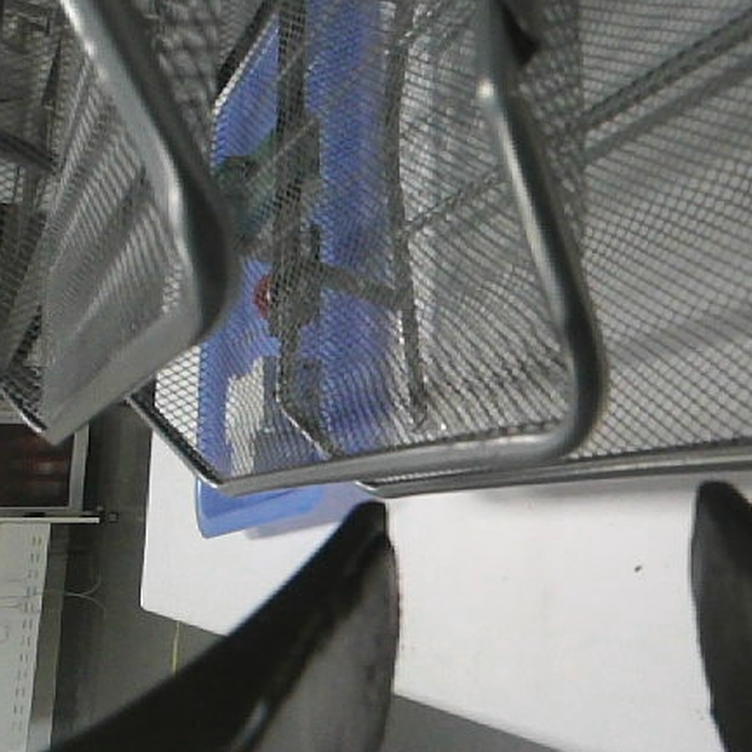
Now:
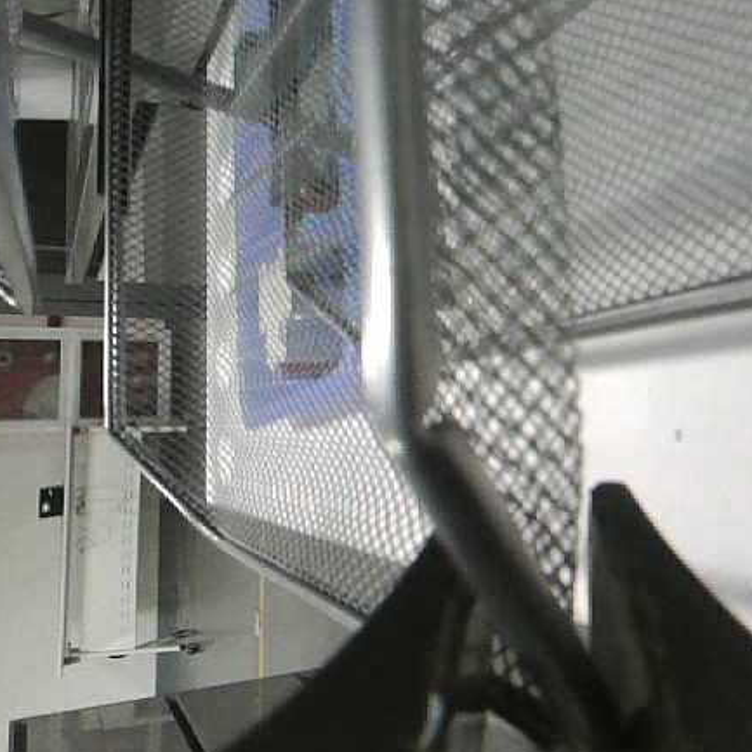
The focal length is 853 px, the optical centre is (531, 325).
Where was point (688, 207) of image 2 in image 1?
[657, 382]
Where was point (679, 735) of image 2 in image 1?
on the gripper
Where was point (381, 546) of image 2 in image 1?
hidden
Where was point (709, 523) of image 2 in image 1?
[667, 649]
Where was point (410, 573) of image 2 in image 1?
on the gripper
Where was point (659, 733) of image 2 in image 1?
on the gripper
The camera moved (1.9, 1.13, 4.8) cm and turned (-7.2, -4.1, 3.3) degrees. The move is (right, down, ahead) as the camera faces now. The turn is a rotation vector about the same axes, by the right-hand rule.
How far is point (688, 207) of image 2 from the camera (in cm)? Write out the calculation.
In image 1: (657, 382)
Lens distortion: small
Without the rotation = (657, 382) rotated by (7.2, 4.1, -3.3) degrees = (720, 265)
Disparity in y = 265 - 207 = 58 px
Pixels from centre = 265 - 325 = -60 px
Depth = (focal length * move down - pixels from centre * move ahead) / disparity = (853 * 1.13 - (-60) * 4.8) / 58 = (963.89 - (-288)) / 58 = 1251.89 / 58 = 21.6 cm
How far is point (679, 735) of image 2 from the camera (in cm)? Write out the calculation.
In image 1: it moves with the camera, so can't triangulate
Depth by eye ≈ 6.2 cm
